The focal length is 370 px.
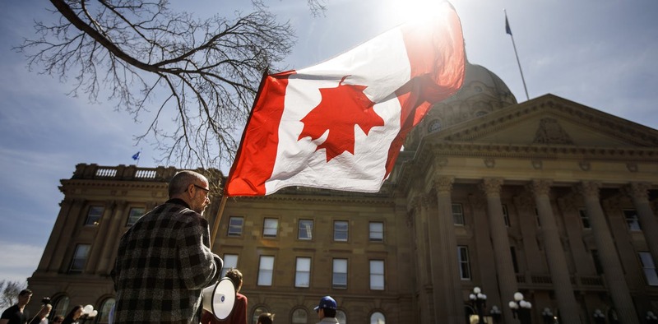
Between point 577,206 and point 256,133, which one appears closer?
point 256,133

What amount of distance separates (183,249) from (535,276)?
26.3 m

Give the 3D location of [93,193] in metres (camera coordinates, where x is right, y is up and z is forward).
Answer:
(-20.01, -2.69, 31.81)

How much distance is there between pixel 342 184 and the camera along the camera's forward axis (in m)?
5.31

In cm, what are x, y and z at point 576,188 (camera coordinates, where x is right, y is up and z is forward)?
(1549, -167, 2347)

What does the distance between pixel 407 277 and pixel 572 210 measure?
41.8 ft

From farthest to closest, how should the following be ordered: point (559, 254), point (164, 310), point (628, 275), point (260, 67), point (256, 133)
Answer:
point (628, 275), point (559, 254), point (260, 67), point (256, 133), point (164, 310)

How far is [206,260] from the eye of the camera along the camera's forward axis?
105 inches

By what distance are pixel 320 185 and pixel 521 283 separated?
23.1 metres

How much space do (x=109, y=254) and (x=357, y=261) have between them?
1957cm

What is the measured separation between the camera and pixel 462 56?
19.8 ft

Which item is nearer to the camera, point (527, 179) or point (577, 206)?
point (527, 179)

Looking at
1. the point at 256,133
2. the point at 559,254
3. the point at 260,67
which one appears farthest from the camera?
the point at 559,254

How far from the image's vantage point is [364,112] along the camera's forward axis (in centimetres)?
569

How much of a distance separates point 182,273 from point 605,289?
1142 inches

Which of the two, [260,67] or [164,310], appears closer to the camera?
[164,310]

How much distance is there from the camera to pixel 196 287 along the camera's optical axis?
8.64 ft

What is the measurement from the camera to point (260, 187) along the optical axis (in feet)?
16.4

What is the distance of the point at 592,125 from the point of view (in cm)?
2478

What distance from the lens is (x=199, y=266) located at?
263cm

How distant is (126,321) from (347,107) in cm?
393

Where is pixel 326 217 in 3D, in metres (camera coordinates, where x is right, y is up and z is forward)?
(-0.17, -4.69, 31.62)

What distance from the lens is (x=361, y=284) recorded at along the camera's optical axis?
94.8 feet
